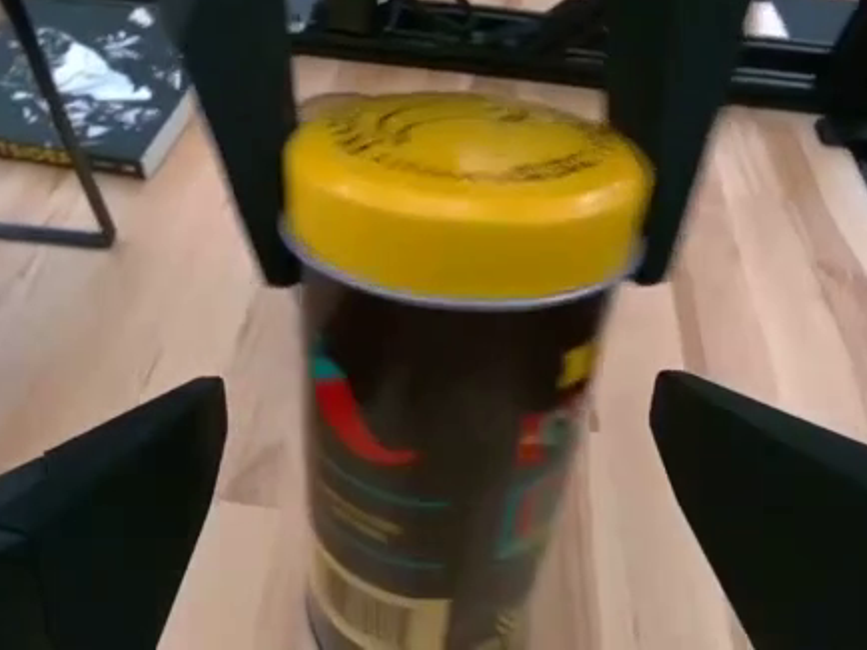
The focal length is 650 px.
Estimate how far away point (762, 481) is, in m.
0.080
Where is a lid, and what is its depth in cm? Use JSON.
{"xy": [466, 197], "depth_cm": 7.0}
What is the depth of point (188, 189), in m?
0.394
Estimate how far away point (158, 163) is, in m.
0.405
